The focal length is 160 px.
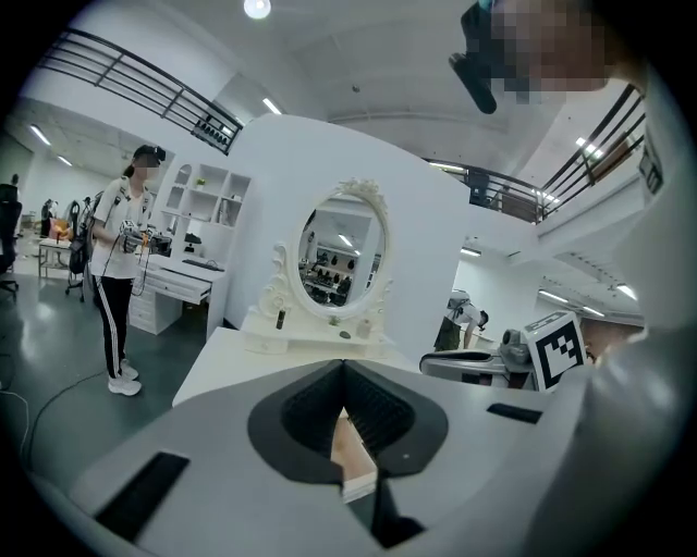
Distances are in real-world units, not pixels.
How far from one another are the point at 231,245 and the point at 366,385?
2.08 metres

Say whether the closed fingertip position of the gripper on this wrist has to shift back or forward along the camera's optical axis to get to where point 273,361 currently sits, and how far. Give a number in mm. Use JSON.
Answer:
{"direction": "forward", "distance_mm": 421}

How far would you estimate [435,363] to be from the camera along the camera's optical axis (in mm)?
169

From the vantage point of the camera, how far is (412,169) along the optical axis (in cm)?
114.3

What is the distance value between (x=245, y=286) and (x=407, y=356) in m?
1.73

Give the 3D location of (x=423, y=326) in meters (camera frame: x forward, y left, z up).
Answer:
(1.047, -0.533, -0.341)

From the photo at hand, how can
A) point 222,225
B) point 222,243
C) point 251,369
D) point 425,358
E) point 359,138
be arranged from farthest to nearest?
point 222,243 → point 222,225 → point 359,138 → point 251,369 → point 425,358

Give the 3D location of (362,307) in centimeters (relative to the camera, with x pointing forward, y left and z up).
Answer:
(83.7, -8.4, -15.4)

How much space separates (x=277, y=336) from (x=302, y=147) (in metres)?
2.04

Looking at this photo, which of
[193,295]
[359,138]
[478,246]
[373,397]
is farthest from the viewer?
[478,246]

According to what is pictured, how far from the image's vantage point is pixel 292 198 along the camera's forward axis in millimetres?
1550

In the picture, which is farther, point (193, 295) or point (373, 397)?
point (193, 295)

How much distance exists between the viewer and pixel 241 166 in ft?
6.43

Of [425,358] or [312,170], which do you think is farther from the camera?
[312,170]

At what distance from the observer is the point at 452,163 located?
101.59 inches

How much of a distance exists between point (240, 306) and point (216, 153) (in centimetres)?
301.9

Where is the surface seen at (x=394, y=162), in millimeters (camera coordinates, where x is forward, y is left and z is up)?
(1202, -417, 982)

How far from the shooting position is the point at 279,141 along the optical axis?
1.74 meters

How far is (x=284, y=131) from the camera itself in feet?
5.75

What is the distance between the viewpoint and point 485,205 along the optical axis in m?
2.35

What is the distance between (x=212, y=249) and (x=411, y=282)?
8.848ft

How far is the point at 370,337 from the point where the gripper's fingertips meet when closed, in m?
0.74

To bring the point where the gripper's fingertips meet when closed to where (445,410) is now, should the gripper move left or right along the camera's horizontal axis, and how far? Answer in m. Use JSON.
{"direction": "right", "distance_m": 0.031}

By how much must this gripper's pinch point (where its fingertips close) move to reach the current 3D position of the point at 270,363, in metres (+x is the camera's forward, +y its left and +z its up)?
(0.402, 0.273, -0.252)

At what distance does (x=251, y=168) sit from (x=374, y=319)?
2.48 m

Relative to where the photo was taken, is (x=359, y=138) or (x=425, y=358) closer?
(x=425, y=358)

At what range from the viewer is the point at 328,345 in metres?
0.71
